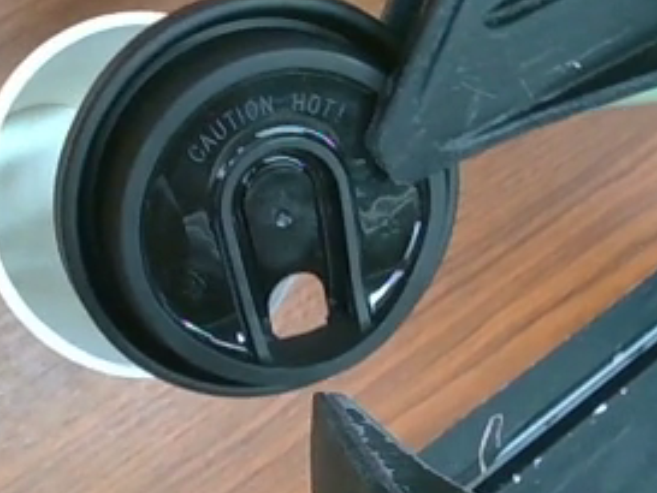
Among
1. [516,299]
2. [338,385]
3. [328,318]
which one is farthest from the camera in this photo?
[516,299]

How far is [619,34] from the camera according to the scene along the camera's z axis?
0.185 meters

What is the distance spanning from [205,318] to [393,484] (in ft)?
0.313

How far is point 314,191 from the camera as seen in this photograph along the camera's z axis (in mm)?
196

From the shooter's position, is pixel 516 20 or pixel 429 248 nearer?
pixel 516 20

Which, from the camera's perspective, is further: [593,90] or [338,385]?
[338,385]

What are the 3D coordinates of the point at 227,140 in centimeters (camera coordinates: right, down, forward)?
(-2.0, -2.1, 18.2)

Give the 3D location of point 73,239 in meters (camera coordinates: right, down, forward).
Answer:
(-0.052, -0.001, 0.186)

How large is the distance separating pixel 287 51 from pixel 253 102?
1.2cm

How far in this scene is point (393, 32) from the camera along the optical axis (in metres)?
0.202

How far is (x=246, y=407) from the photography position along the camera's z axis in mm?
347

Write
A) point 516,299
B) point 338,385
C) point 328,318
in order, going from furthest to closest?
point 516,299
point 338,385
point 328,318

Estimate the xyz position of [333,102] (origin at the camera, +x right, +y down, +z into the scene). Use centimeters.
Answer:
(0.1, -2.9, 18.9)

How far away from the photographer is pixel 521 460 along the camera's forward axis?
0.427 metres

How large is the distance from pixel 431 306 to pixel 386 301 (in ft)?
0.631

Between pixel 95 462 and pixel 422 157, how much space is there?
183mm

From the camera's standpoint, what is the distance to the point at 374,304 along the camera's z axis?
0.670 ft

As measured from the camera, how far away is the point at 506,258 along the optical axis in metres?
0.416

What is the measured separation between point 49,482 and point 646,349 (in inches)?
11.69

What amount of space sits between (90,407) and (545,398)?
0.708 ft

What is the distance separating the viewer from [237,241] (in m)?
0.188

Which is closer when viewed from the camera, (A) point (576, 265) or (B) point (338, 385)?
(B) point (338, 385)

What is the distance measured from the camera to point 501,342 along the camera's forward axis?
16.42 inches
